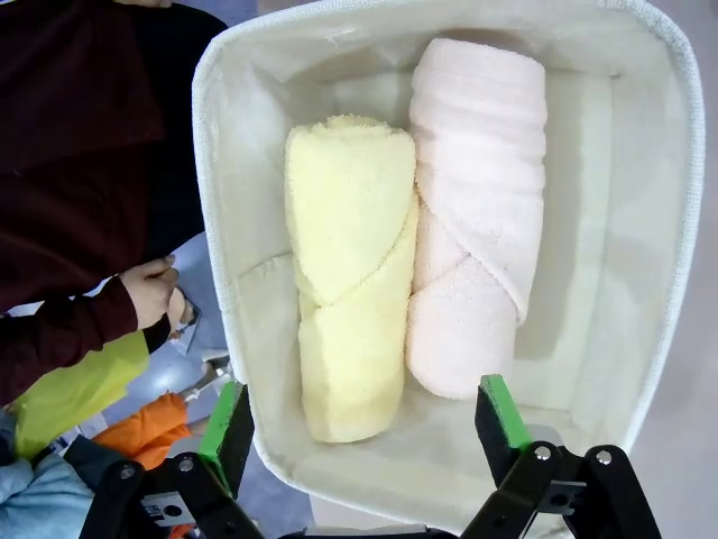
how far away is the yellow towel @ <349, 270> from the camera in this shot
Use centimeters.
Answer: 21.8
How wide do my fingers need to spread to hold the yellow towel @ <349, 270>? Use centimeters.
Answer: 6.7
How far is the basket @ <219, 224> from me, looking through this camera? Use centimeters.
Answer: 19.4
